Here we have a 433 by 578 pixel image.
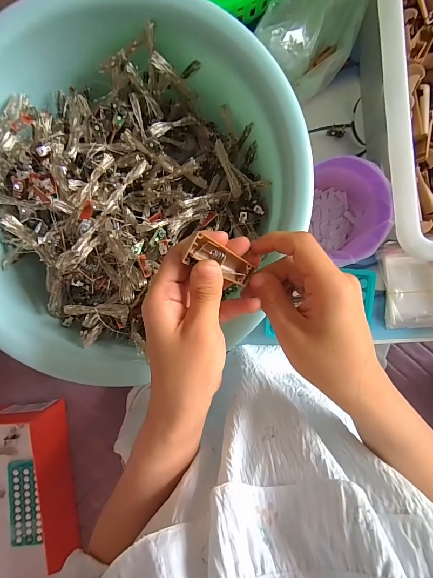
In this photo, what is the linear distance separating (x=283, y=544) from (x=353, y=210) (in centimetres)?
34.2

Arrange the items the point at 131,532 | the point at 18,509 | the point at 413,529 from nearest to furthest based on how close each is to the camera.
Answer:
the point at 413,529 → the point at 131,532 → the point at 18,509

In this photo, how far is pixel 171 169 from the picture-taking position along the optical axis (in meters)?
0.333

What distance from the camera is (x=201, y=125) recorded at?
359 mm

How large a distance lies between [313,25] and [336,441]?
15.51 inches

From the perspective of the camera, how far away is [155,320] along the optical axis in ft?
0.623

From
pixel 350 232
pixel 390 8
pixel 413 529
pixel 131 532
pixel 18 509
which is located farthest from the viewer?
pixel 18 509

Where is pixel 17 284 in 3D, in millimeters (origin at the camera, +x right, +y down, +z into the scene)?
(-222, -5, 345)

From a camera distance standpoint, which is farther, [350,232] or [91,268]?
[350,232]

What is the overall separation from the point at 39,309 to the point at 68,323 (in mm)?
38

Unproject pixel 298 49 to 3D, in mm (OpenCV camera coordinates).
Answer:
(81, -237, 307)

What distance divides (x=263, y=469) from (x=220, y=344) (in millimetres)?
103

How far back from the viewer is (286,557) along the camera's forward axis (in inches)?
7.20

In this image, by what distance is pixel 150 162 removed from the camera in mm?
337

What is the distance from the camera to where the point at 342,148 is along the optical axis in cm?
40.2

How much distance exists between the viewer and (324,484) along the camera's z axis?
19.5cm

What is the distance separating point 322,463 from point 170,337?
13.1cm

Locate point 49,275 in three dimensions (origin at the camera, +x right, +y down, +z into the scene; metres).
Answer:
(-0.175, -0.014, 0.323)

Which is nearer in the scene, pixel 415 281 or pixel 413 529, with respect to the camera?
pixel 413 529

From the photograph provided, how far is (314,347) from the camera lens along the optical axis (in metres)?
0.191

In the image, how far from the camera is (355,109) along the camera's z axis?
398mm

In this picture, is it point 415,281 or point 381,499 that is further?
point 415,281

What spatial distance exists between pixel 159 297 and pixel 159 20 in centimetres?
28.1
